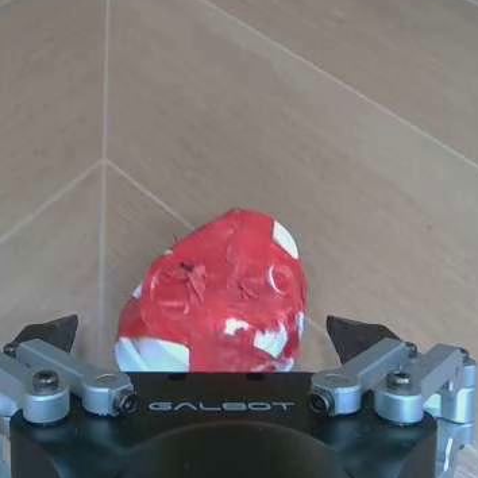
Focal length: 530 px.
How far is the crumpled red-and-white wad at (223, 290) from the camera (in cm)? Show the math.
Actual size ≈ 7.1 cm
Edges: (134, 290), (307, 290)
Apparent size = 307 - 134 = 173 px
Depth = focal length * actual size / apparent size = 530 * 7.1 / 173 = 21.8 cm
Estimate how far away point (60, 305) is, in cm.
23.8
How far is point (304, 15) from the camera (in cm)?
35.8
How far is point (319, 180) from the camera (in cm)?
28.3
